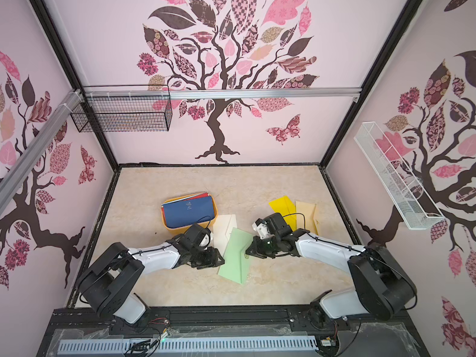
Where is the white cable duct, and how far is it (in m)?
(147, 347), 0.689 m
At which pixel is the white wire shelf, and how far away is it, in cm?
(391, 174), 82.3 cm
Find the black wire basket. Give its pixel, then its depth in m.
(88, 116), 1.000 m
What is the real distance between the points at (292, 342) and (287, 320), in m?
0.06
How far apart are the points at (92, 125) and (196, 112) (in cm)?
49.0
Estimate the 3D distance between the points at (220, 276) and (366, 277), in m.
0.52
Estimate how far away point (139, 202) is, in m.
1.07
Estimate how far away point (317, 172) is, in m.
1.21
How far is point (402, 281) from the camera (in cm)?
45.5
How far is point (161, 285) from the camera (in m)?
0.84
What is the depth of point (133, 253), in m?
0.50
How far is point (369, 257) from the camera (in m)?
0.49
